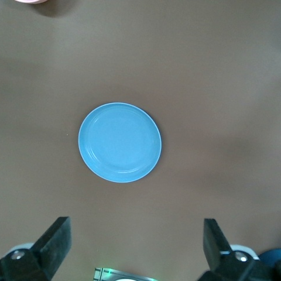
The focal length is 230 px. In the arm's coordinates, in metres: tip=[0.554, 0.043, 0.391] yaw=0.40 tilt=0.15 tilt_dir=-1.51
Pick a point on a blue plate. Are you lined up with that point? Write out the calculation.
Blue plate: pixel (119, 142)
Going straight down, the gripper lands at: (155, 125)
Offset right in the picture ≈ -0.089 m
Offset up in the picture ≈ -0.045 m
Picture right, in the arm's axes = (cos(yaw), sin(yaw)) = (cos(0.40), sin(0.40)) = (0.921, 0.389)
Picture up, in the arm's axes = (-sin(yaw), cos(yaw)) = (-0.389, 0.921)
Move = offset right × picture right + offset up × picture up = -0.089 × (0.921, 0.389) + (-0.045) × (-0.389, 0.921) = (-0.064, -0.076) m
New position = tip + move = (0.554, 0.043) + (-0.064, -0.076) = (0.490, -0.033) m
Distance to move = √((-0.064)² + (-0.076)²) = 0.099 m
Lined up (within 0.02 m)? 0.099 ≥ 0.02, so no
